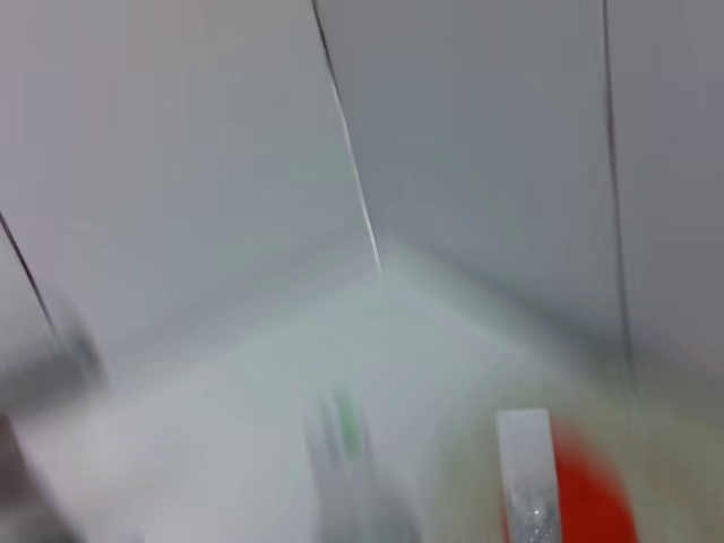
Euclidean the surface at (566,430)–the surface at (256,200): 440 millimeters
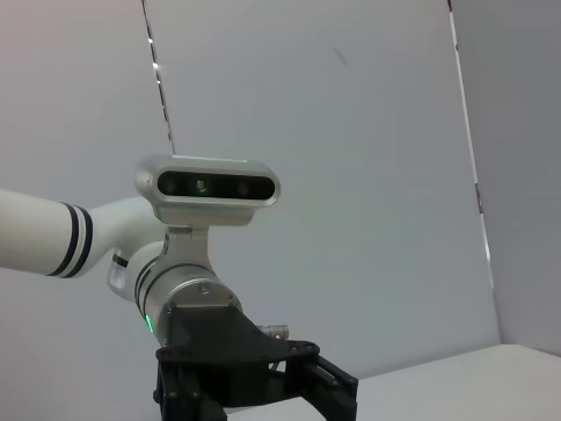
Euclidean the surface at (233,230)–the surface at (387,178): 217 millimeters
